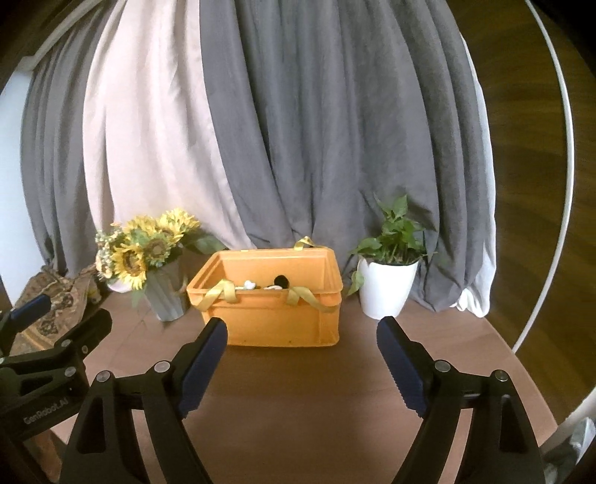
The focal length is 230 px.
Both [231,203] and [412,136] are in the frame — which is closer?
[412,136]

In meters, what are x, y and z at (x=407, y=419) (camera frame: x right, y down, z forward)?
(0.171, 0.263, 0.271)

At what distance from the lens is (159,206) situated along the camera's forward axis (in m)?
0.537

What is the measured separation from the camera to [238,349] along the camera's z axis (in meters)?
0.439

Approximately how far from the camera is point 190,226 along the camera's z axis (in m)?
0.499

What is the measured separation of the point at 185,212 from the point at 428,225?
631mm

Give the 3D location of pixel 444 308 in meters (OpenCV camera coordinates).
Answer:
(0.373, 0.136, 0.502)

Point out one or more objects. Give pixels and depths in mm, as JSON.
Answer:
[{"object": "green plant", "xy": [387, 290], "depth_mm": 462}]

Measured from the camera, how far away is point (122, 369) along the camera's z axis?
343mm

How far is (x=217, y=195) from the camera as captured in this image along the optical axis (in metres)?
0.567

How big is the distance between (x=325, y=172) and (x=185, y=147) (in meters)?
0.343

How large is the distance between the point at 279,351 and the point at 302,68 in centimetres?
65.2

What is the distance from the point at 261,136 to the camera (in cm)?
46.1

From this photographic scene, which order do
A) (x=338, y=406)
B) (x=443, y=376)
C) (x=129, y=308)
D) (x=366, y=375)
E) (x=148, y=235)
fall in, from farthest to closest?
(x=129, y=308) > (x=148, y=235) > (x=366, y=375) > (x=338, y=406) > (x=443, y=376)

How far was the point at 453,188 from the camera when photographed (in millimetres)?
392

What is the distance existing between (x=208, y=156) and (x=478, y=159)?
65.8 cm

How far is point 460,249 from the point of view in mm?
424

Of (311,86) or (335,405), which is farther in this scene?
(311,86)
